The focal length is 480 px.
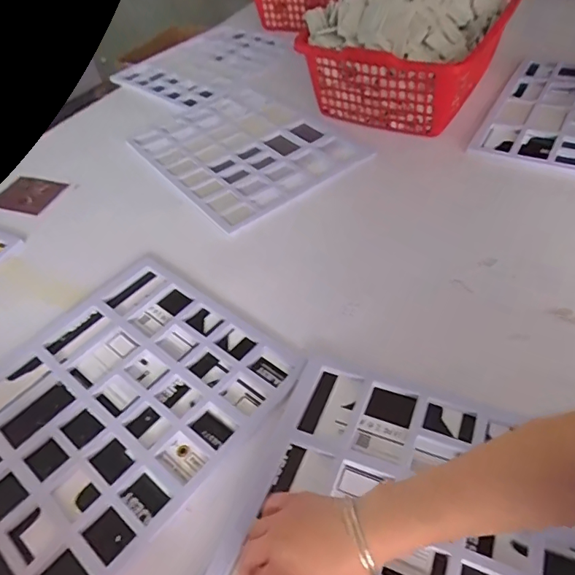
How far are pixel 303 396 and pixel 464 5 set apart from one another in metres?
0.843

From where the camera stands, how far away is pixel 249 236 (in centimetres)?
76.7

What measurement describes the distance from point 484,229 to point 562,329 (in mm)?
424

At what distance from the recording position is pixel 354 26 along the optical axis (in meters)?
0.861

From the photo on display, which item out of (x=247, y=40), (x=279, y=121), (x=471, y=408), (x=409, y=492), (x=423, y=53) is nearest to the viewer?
(x=409, y=492)

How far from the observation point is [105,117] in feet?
3.530

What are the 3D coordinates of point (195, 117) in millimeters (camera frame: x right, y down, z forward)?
(-204, -379, 1063)

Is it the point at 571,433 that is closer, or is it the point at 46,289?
the point at 571,433

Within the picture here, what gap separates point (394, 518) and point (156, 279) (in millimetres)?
503

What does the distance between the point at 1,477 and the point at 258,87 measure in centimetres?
93.0

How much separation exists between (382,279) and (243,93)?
25.43 inches

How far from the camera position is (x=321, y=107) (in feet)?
3.307

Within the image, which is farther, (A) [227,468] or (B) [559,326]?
(B) [559,326]

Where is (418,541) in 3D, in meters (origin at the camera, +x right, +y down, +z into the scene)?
(0.100, 0.194, 0.365)

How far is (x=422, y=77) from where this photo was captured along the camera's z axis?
821mm

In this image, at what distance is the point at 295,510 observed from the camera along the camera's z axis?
0.417 metres

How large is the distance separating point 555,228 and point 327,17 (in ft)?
1.947

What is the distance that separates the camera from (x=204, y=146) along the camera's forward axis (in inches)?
38.65

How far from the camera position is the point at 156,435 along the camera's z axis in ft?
1.864

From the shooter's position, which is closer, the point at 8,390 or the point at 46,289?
the point at 8,390

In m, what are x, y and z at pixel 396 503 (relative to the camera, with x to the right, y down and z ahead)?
(0.086, 0.171, 0.376)

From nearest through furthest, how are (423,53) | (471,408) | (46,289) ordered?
(471,408), (46,289), (423,53)

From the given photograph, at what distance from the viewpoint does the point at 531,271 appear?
675 mm
